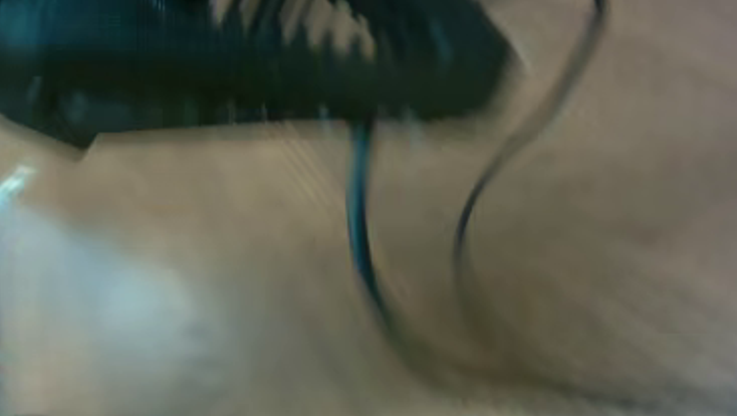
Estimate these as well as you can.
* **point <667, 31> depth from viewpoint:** 44.0 cm.
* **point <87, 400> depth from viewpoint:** 54.6 cm.
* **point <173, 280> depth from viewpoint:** 56.5 cm.
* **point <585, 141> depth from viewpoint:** 42.8 cm.
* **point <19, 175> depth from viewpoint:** 84.7 cm.
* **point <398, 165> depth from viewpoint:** 49.7 cm.
